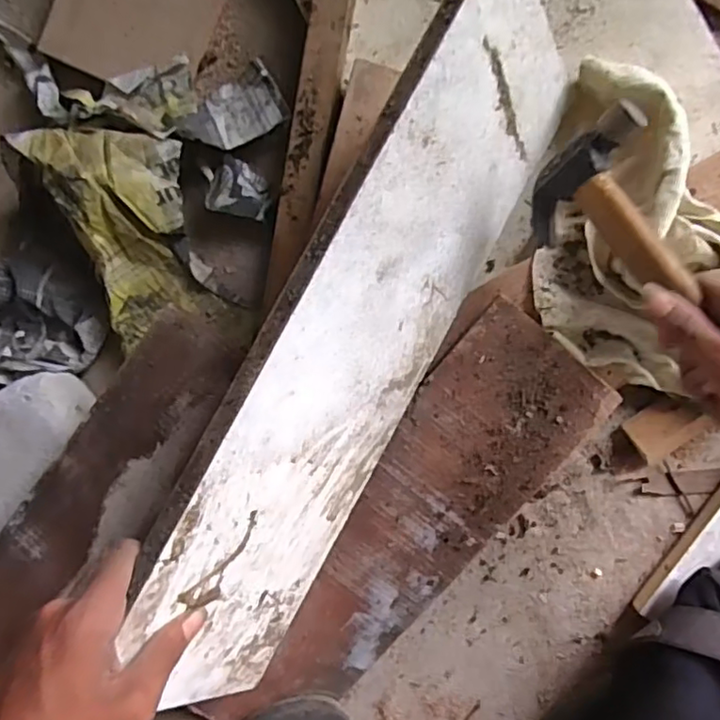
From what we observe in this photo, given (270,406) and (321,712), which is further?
(321,712)

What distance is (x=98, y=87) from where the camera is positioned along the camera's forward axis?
51.3cm

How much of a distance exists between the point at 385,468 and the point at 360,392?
8.5 cm

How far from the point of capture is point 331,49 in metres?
0.459

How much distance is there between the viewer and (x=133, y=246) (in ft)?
1.644

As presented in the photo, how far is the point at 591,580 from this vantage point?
1.574 feet

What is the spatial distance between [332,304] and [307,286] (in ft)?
0.079

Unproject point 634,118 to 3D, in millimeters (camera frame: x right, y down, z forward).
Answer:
(160, -141, 347)

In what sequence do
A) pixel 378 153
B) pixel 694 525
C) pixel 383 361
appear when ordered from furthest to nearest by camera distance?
pixel 694 525 → pixel 383 361 → pixel 378 153

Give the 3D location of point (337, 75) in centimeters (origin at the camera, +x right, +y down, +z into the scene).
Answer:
(-1.6, -21.4, 46.3)

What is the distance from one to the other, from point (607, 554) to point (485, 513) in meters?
0.109

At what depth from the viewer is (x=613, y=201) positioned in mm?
361

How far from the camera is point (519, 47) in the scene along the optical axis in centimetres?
37.9

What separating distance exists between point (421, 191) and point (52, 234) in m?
0.333

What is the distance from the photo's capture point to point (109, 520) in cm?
45.1

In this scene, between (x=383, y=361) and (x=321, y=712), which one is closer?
(x=383, y=361)

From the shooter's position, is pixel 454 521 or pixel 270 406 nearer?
pixel 270 406

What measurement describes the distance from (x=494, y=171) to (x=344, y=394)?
183 mm

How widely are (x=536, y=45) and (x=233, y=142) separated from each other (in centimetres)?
23.6

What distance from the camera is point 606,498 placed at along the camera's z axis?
18.75 inches

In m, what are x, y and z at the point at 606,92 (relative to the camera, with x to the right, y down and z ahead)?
(0.172, -0.187, 0.417)

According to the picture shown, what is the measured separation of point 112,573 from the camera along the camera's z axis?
33.2 centimetres

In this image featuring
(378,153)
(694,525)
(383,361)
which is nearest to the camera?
(378,153)
